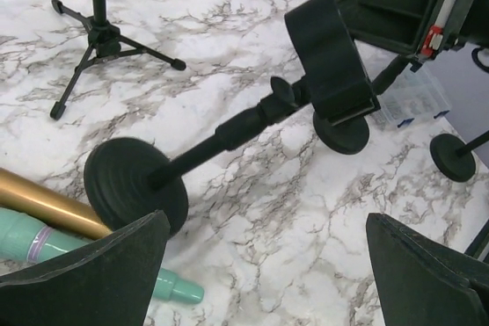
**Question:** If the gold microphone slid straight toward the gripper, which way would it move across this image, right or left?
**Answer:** Right

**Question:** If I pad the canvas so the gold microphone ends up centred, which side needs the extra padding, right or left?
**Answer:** Left

